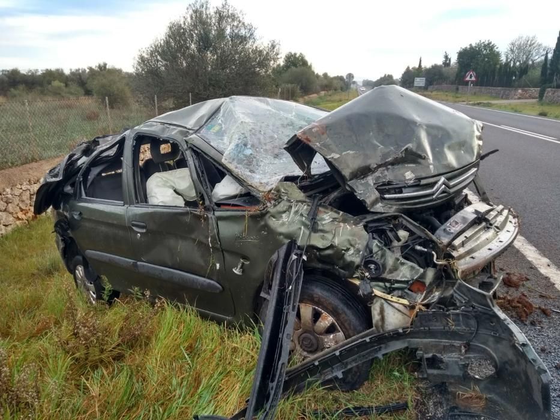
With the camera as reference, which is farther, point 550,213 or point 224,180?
point 550,213

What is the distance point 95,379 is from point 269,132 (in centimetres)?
209

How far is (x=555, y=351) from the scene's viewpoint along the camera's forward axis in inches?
105

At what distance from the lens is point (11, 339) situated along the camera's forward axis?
3.37 m

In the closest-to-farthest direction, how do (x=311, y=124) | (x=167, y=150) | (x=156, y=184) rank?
(x=311, y=124) < (x=156, y=184) < (x=167, y=150)

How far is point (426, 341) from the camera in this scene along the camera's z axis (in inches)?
84.9

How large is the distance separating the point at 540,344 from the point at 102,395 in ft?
8.90

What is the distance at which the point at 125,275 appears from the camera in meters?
3.56

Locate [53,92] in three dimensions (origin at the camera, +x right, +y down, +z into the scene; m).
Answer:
(-15.08, -7.84, 28.44)

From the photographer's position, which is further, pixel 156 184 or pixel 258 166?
pixel 156 184

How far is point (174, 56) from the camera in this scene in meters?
17.2

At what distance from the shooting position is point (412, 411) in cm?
228

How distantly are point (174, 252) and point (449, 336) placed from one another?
1.86 meters

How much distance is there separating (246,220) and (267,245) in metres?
0.21

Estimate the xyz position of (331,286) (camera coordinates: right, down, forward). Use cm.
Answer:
(30, 44, 248)

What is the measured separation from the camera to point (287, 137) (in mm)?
3396

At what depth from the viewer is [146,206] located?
3236 mm

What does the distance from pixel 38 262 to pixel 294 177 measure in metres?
4.01

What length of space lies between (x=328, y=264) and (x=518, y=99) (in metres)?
41.5

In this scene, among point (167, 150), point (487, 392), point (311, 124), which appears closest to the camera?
point (487, 392)

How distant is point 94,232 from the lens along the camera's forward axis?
12.1 ft

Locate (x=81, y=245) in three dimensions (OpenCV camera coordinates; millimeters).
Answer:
(-1814, 322, 3918)

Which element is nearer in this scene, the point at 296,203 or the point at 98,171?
the point at 296,203
